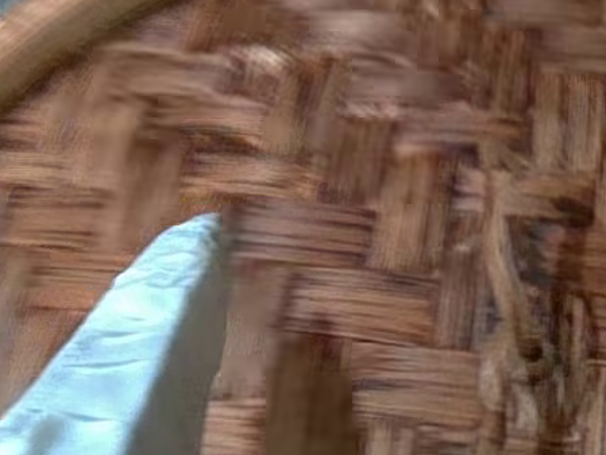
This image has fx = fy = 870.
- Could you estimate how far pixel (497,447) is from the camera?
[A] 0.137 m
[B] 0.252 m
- A
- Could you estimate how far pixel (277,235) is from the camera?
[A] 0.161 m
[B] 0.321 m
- A
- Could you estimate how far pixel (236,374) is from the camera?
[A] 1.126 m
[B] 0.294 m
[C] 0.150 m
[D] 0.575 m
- C
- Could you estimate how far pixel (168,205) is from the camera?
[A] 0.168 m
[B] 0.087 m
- A
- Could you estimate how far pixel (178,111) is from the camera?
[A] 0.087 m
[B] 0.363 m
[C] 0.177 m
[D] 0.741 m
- C
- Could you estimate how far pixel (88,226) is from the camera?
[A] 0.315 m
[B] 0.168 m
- B
